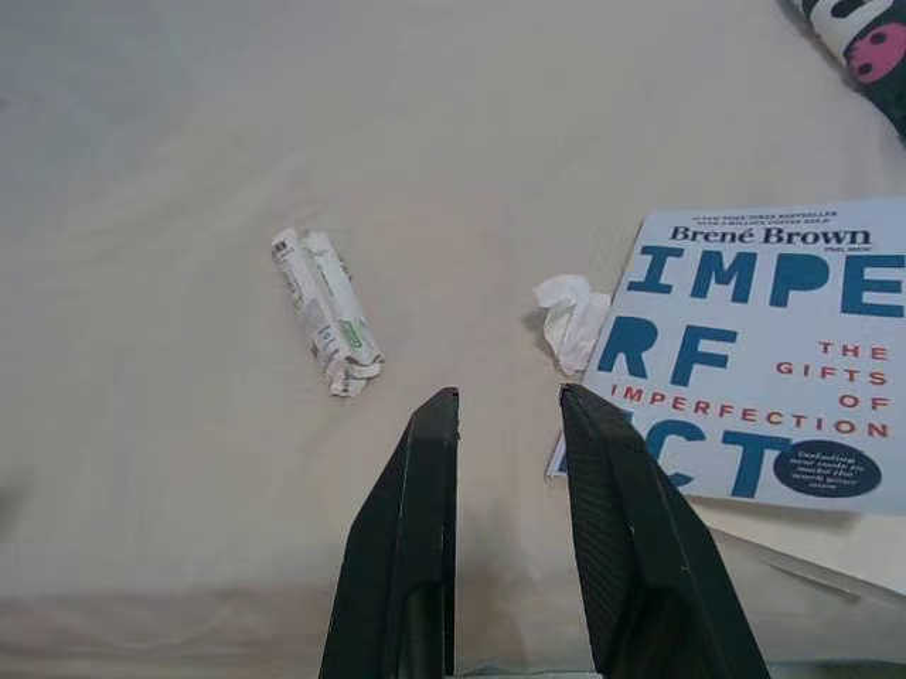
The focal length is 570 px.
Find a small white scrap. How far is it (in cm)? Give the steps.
Pixel: (329, 310)
Edge pixels: (301, 320), (355, 297)
Apparent size = sqrt((355 - 301)^2 + (320 - 297)^2) = 59 px
True size: about 3.8 cm
Distance from the camera = focal length * true size / apparent size = 570 * 3.8 / 59 = 36.7 cm
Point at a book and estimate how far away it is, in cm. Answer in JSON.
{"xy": [750, 350], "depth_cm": 27.2}
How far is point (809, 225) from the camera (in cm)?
30.9
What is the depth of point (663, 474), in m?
0.080
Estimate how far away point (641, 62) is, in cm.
47.4
